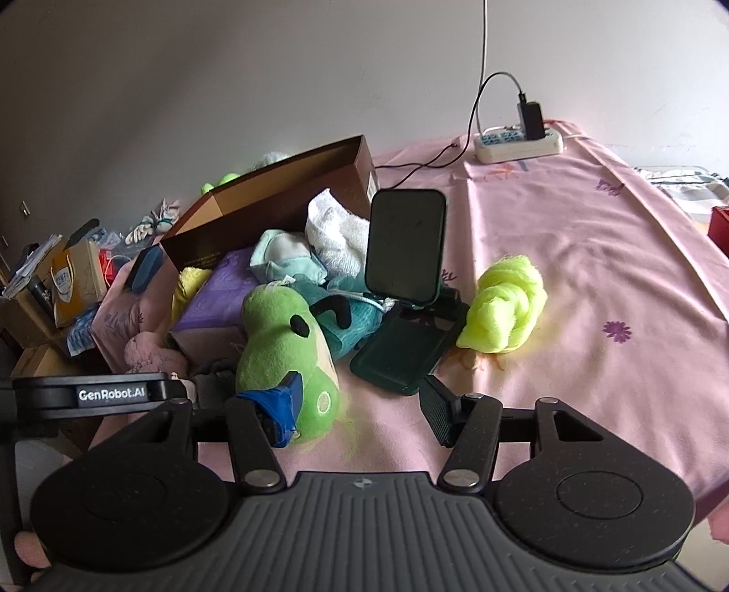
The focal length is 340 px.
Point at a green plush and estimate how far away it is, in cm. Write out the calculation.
Pixel: (283, 346)
Opposite edges: (235, 379), (328, 348)
Apparent size = sqrt((328 - 235)**2 + (379 - 348)**2) = 98 px
Real size ~ 6.9 cm
Depth = focal length * real size / apparent size = 340 * 6.9 / 98 = 23.9 cm
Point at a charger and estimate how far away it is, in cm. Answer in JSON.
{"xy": [532, 121], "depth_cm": 48.3}
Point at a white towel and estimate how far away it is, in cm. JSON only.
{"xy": [337, 228], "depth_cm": 37.4}
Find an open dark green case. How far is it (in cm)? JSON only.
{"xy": [406, 292], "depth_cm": 25.4}
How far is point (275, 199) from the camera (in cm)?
39.3
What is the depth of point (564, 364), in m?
0.220
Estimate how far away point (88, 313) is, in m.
0.729
